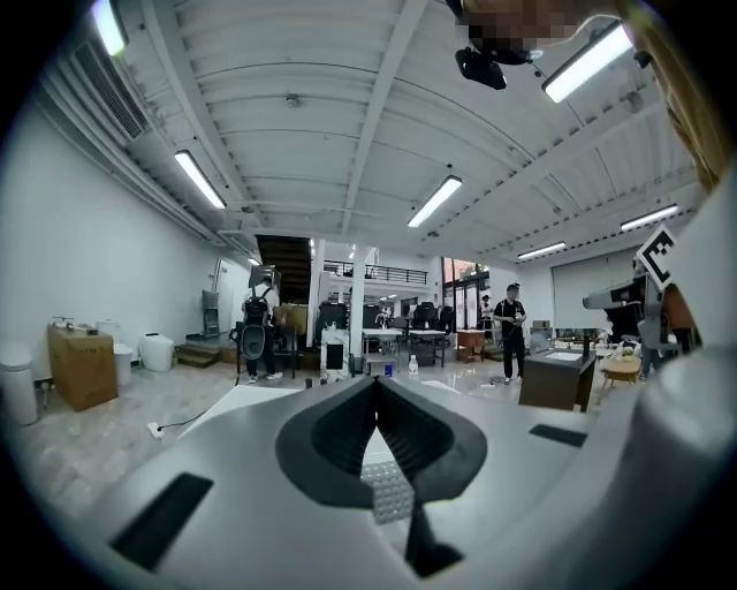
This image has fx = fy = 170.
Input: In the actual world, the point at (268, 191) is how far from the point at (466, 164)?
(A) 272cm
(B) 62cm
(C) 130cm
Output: (A) 272cm
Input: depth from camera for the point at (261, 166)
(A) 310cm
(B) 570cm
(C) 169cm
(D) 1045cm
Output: (C) 169cm
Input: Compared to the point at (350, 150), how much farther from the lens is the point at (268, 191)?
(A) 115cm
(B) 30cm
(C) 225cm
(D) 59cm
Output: (D) 59cm
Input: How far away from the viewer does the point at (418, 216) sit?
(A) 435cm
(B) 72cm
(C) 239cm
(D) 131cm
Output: (C) 239cm
